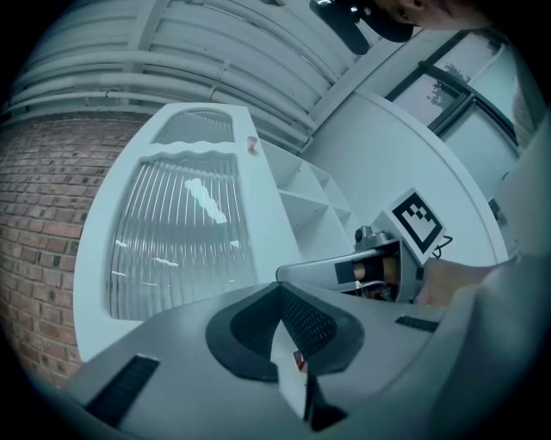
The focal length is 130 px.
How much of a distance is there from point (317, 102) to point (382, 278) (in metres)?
1.821

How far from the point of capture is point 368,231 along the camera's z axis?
14.6 centimetres

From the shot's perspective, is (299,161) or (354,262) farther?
(299,161)

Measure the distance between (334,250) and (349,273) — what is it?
0.474m

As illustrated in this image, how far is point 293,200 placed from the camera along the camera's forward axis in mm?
449

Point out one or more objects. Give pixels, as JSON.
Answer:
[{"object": "glass panel", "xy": [180, 231]}]

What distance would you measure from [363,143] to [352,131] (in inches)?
7.30

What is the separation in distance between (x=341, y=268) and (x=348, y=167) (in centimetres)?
122.8

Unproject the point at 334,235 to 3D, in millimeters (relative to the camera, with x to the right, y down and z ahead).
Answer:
(249, 70, 537)

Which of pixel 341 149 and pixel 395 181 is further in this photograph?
pixel 341 149

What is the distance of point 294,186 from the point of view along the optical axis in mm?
735

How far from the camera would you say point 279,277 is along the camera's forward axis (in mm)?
125

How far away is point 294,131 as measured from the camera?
1.089 meters

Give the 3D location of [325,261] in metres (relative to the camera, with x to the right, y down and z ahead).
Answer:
(0.044, 0.038, 0.110)

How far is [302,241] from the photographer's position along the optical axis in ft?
2.170

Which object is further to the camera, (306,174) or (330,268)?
(306,174)

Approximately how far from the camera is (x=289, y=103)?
45.29 inches

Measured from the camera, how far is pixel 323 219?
58.2cm
